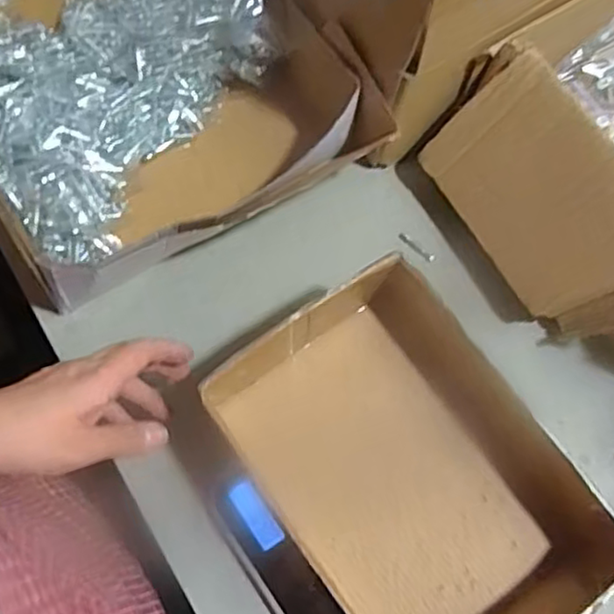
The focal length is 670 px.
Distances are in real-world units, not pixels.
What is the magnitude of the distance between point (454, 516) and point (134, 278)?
320mm

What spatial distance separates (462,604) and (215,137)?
0.431 meters

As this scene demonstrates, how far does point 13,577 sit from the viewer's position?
304 mm

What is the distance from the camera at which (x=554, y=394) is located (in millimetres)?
549

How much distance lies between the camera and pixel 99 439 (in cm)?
38.7

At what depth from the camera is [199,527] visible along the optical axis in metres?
0.504

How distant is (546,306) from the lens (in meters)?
0.533

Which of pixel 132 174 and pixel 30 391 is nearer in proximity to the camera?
pixel 30 391

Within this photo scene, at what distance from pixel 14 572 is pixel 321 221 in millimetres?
379

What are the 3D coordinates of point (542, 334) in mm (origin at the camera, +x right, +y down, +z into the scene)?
(194, 25, 573)

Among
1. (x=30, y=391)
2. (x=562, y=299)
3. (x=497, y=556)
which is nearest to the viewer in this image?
(x=30, y=391)

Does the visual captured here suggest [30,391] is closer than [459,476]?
Yes

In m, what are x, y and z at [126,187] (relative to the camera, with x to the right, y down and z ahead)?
(-0.156, -0.101, 0.571)

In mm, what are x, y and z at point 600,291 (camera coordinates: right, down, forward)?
(214, -10, 512)

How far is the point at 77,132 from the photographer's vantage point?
530 mm

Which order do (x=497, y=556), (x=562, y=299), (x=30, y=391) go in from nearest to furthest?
1. (x=30, y=391)
2. (x=497, y=556)
3. (x=562, y=299)

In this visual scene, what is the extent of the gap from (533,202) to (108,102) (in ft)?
1.145

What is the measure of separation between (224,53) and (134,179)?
0.131 meters

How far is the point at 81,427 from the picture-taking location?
37.8cm

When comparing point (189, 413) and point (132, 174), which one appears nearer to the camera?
point (189, 413)

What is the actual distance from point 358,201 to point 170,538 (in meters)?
0.324

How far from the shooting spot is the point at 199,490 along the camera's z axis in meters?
0.504

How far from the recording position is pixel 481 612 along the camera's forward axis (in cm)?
45.9
